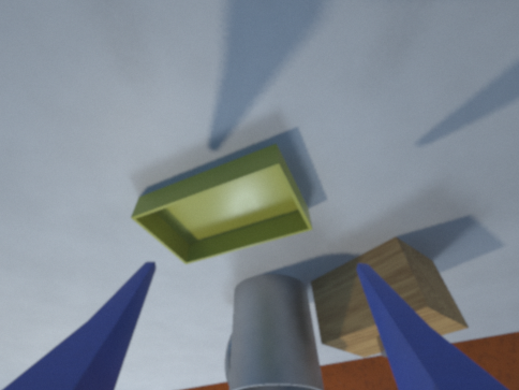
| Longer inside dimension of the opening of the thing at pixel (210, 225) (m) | 0.099 |
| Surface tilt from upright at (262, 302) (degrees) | 1 |
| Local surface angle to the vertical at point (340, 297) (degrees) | 0 |
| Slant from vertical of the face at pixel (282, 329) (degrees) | 1 |
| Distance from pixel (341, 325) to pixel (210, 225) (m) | 0.135 |
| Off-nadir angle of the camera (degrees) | 45 |
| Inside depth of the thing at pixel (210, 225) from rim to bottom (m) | 0.017 |
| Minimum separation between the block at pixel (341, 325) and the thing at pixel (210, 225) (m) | 0.079 |
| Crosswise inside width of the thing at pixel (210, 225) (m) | 0.059 |
